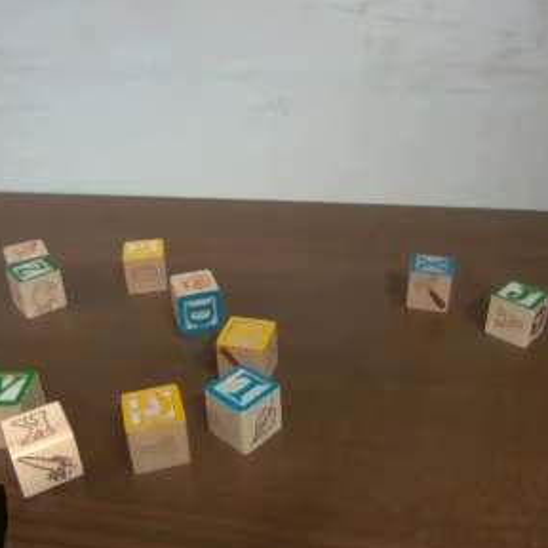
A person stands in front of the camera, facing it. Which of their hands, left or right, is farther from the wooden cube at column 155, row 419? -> Left.
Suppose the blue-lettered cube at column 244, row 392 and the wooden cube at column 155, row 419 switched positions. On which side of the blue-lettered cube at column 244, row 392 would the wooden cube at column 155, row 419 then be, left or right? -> Right.
